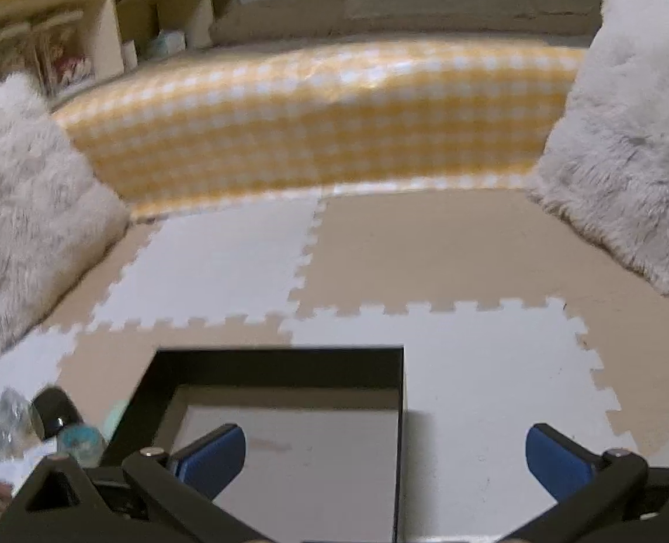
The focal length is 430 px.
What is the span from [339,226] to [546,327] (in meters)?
0.32

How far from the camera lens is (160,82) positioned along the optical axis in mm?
607

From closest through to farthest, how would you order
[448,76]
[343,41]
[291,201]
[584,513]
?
[584,513], [448,76], [291,201], [343,41]

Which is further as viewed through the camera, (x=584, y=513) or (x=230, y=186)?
(x=230, y=186)

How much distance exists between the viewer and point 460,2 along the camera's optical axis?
139.0 cm

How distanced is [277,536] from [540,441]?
0.21 metres

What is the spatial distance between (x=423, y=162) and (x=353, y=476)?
1.612ft

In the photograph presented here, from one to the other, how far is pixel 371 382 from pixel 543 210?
0.41 m

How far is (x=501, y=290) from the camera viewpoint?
43.1 cm

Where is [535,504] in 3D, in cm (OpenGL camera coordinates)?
(13.1, -15.4, -23.7)

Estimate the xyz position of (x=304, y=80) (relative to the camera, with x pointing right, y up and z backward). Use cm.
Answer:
(-4.7, 26.8, -56.8)

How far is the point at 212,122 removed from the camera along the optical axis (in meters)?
0.61

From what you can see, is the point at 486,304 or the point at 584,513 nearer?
the point at 584,513

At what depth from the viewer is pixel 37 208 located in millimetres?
527

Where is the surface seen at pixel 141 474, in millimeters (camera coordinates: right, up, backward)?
(-40, -39, -75)

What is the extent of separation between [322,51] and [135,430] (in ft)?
1.85

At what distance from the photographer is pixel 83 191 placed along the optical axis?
0.61m

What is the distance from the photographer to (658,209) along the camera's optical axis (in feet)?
1.20

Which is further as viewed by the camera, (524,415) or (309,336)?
(309,336)

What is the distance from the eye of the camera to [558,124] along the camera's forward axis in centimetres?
53.2

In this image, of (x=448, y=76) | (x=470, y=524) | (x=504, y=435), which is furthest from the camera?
(x=448, y=76)

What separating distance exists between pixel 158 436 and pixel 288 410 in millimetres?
112

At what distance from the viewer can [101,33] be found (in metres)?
0.92
